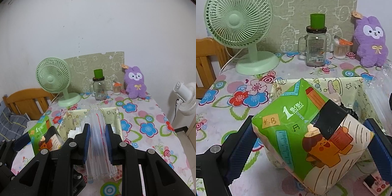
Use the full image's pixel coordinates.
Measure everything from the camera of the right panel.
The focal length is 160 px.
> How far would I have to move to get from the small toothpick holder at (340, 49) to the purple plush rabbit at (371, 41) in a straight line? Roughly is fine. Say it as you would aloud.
Five inches
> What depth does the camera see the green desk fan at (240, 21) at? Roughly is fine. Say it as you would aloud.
Fifteen inches
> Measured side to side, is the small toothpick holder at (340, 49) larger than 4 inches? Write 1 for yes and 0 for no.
0
